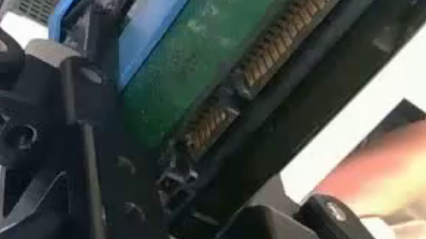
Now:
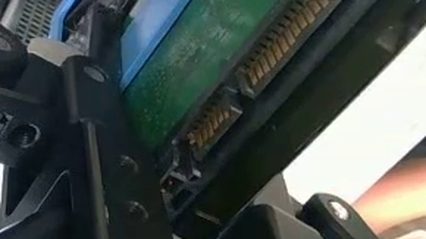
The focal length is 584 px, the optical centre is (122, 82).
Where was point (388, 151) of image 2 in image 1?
[367, 116]
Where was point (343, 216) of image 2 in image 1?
on the gripper
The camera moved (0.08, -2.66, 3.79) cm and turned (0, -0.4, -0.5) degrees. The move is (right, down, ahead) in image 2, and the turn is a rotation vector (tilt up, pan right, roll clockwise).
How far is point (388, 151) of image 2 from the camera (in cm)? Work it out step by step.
Match in image 1: (367, 116)
Lens distortion: small
Corrected for the turn = (367, 116) rotated by (0, 0.4, 0.5) degrees = (372, 118)
Shift in y = 118 − 151 = -33 px
Pixels from centre = 118 − 82 = 36 px
Depth = (focal length × move down − pixels from centre × move ahead) / shift = (584 × (-2.66) − 36 × 3.79) / (-33) = (-1553.44 − 136.44) / (-33) = -1689.88 / (-33) = 51.2 cm
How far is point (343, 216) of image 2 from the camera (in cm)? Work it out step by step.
Match in image 1: it moves with the camera, so can't triangulate
Estimated depth ≈ 11.7 cm
